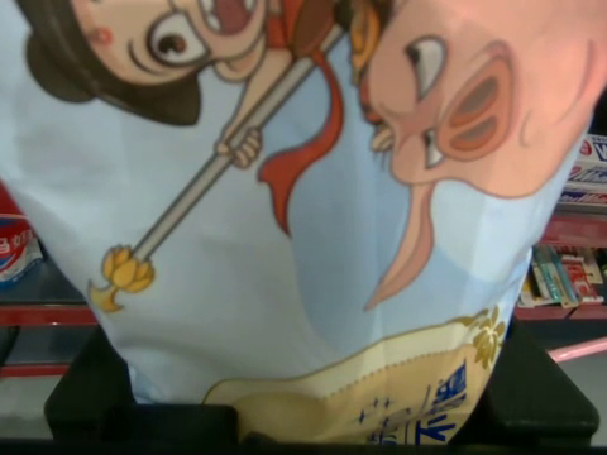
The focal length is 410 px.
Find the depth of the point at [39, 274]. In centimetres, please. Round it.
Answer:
67 centimetres.
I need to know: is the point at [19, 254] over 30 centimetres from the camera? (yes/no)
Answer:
Yes.
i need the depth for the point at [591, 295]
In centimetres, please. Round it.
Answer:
107 centimetres.
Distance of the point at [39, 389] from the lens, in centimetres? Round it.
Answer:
95 centimetres.
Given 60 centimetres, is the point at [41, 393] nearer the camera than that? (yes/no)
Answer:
No.
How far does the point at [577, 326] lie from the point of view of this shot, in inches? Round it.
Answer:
45 inches.
